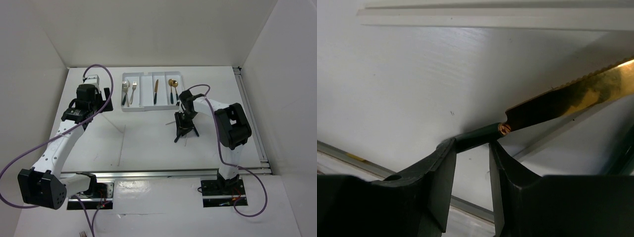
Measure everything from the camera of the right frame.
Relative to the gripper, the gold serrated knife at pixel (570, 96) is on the right.
